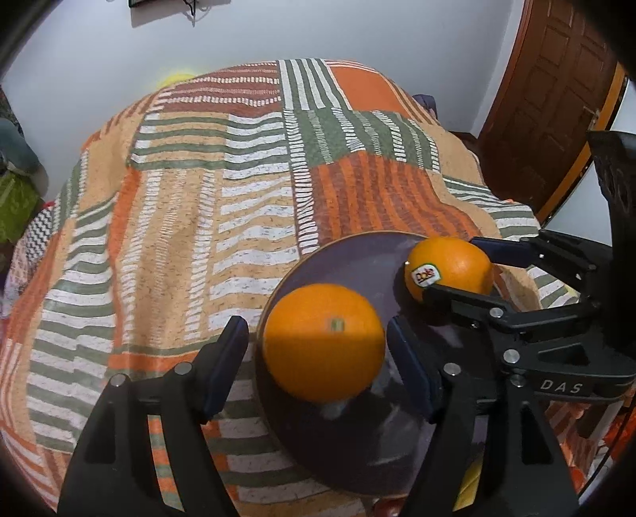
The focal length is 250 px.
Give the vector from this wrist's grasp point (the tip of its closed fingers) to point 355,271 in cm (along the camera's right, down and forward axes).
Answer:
(2.6, -2.4, 4.1)

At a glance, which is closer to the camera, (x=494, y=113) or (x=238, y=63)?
(x=238, y=63)

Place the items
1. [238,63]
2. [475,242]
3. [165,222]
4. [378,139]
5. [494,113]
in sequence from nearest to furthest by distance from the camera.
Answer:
1. [475,242]
2. [165,222]
3. [378,139]
4. [238,63]
5. [494,113]

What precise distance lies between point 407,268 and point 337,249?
0.05m

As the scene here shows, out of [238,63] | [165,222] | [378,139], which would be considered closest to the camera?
[165,222]

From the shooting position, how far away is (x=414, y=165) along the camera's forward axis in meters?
0.29

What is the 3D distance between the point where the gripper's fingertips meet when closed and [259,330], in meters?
0.04

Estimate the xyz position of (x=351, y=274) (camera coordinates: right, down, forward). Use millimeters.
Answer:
(23, 13, 170)

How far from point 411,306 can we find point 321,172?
0.16m

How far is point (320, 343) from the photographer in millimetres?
107

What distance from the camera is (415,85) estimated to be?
1140 mm

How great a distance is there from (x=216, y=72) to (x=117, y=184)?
0.28 metres

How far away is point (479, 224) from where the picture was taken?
22.3 cm

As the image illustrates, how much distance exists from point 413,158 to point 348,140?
0.09 meters

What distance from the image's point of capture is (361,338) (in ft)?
0.37

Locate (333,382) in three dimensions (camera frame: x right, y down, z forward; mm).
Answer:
(7, 59, 104)

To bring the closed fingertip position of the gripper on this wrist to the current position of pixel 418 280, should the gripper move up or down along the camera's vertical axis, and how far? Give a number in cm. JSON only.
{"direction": "up", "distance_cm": 2.0}

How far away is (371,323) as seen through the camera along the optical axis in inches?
4.68

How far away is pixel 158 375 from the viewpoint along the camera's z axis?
133 millimetres

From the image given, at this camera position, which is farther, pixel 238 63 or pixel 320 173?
pixel 238 63

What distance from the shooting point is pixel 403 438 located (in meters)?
0.12

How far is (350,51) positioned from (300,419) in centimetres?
134.4

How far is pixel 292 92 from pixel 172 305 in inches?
13.63

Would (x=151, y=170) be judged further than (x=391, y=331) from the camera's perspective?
Yes

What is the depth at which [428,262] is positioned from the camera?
142 mm

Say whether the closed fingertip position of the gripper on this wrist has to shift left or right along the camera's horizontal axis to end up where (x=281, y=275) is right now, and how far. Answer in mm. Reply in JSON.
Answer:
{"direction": "left", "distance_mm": 28}

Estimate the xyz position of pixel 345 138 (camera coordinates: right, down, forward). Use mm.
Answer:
(33, -146, 277)
